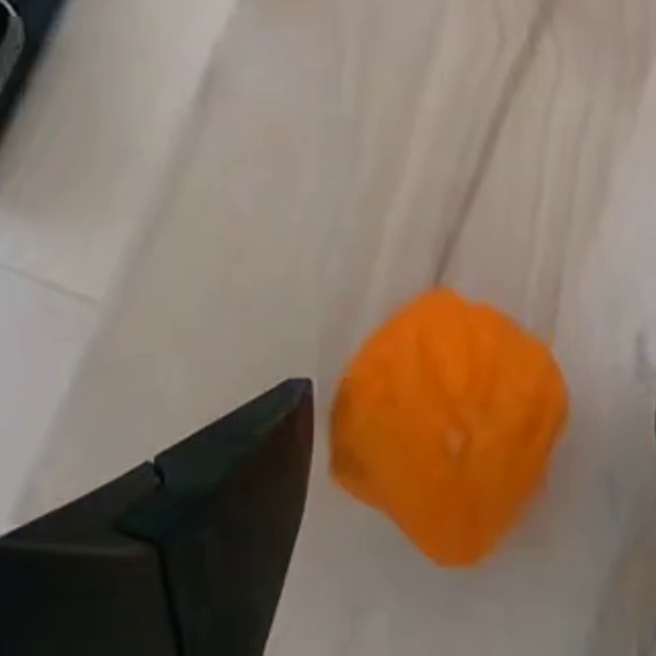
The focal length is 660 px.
fingertips to the small round orange toy fruit at 449,402: 1.3 centimeters
